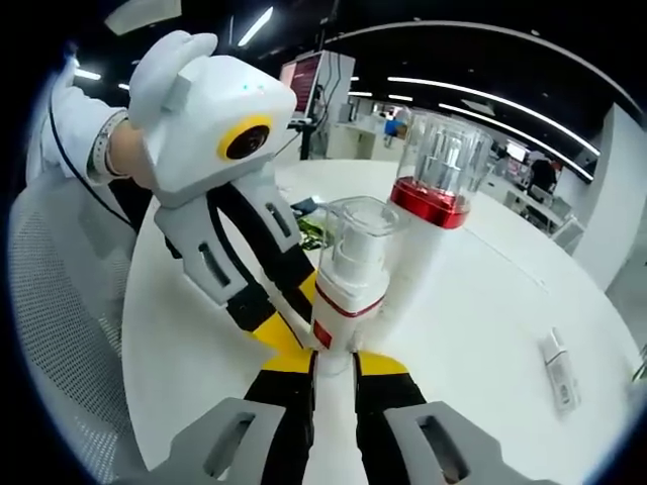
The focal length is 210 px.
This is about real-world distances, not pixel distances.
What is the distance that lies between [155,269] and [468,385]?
349mm

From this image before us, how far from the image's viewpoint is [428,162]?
3.49 inches

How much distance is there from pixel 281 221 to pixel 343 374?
120mm

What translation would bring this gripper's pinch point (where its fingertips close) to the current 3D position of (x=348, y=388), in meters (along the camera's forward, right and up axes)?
(0.006, -0.002, -0.043)

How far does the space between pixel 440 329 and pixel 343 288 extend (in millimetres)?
152

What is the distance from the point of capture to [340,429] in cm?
10.7

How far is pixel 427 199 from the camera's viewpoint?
8.9cm

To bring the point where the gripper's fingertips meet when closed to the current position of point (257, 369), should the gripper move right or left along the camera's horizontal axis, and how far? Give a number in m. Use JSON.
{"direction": "left", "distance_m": 0.069}

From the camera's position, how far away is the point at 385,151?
2.650m

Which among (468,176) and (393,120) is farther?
(393,120)

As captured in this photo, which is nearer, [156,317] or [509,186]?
[156,317]

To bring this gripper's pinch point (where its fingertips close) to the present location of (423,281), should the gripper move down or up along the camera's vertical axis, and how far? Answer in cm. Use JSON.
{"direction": "up", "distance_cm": 4.0}

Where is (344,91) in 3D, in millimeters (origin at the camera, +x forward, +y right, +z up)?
(3764, 200, 3570)

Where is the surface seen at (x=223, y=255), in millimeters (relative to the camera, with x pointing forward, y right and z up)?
(107, -61, -1)

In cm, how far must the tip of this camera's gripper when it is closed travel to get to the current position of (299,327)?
6.0

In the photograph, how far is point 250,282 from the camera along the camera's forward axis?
113 millimetres

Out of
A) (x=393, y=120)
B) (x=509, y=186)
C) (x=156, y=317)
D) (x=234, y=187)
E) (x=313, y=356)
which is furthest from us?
(x=393, y=120)

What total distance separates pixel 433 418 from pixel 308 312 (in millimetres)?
116

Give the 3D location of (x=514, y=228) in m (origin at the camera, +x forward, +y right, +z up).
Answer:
(0.500, 0.562, 0.076)

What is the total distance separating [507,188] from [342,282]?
2.434 metres

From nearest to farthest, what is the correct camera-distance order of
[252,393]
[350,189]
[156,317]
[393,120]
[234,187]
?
1. [252,393]
2. [234,187]
3. [156,317]
4. [350,189]
5. [393,120]

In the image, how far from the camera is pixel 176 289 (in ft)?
0.576

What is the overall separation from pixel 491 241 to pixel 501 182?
2149mm

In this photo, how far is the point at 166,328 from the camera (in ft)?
0.454

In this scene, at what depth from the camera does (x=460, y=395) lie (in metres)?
0.128

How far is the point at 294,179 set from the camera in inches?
18.42
